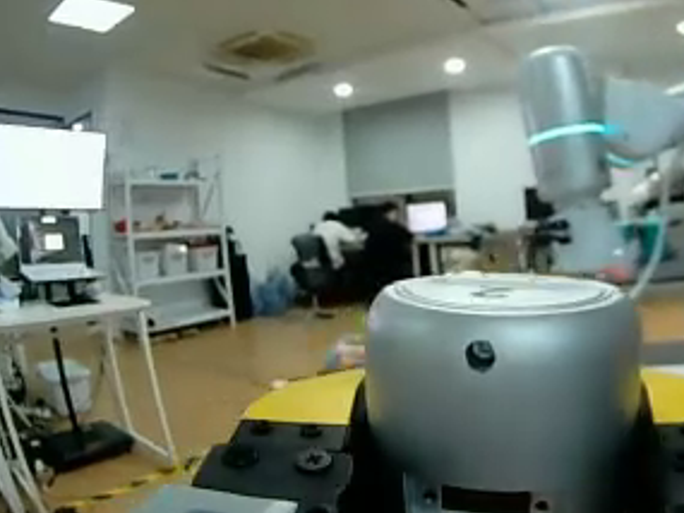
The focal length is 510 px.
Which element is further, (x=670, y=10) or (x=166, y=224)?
(x=166, y=224)

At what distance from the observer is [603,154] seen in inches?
21.50

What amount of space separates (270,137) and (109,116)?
6.168 ft

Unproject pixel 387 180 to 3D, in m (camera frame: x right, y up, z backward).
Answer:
(0.500, 0.829, -5.561)

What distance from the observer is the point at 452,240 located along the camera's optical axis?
16.244ft

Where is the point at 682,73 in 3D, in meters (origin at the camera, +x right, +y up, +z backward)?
(3.253, 1.741, -3.882)

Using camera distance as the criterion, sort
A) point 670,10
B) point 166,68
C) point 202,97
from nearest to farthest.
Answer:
point 670,10, point 166,68, point 202,97

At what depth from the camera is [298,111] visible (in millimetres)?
5811

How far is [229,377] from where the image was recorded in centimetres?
341.9

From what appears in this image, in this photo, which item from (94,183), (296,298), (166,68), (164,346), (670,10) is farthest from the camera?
(296,298)

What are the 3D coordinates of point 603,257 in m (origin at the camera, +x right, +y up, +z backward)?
(0.300, -0.009, -0.538)

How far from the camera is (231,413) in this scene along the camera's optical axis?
109.49 inches

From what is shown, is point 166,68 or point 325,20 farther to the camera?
point 166,68

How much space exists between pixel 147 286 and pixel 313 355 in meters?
1.86

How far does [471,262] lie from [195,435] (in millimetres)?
2395

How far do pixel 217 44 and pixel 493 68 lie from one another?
2697 mm

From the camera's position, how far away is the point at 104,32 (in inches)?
144.20

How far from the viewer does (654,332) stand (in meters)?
2.75

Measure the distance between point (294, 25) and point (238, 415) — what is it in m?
2.93

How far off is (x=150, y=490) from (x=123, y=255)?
3.08m

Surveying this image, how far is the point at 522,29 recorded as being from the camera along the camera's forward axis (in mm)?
3750

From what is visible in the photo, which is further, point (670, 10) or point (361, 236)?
point (361, 236)

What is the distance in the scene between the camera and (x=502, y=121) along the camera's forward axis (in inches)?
188.90
